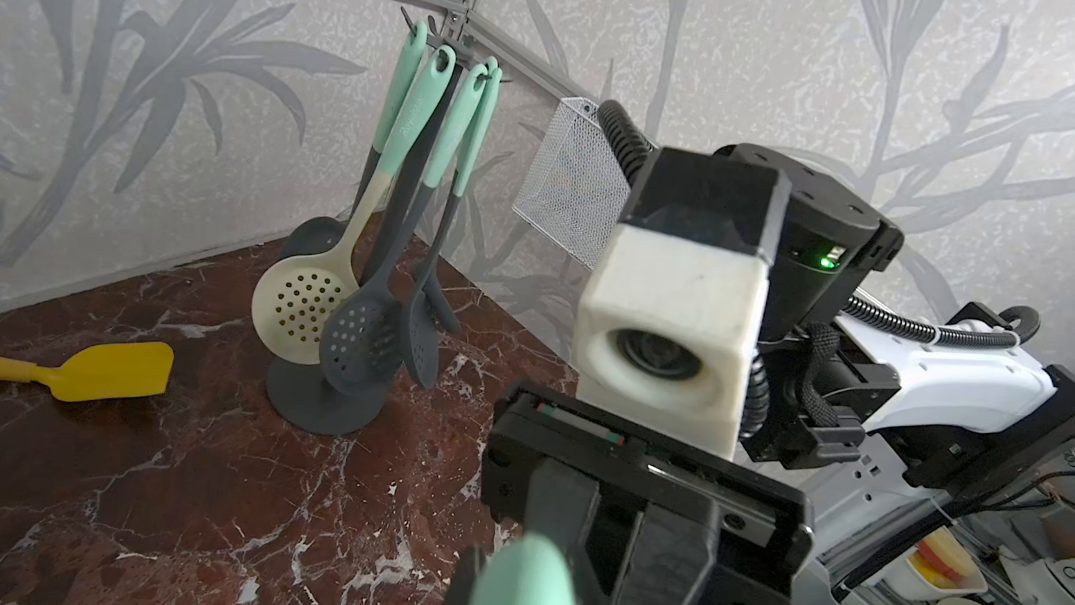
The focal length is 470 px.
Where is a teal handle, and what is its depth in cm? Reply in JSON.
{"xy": [411, 52], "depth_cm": 36.6}
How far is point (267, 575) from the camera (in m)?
0.42
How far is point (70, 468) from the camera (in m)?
0.41
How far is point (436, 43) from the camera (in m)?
0.37
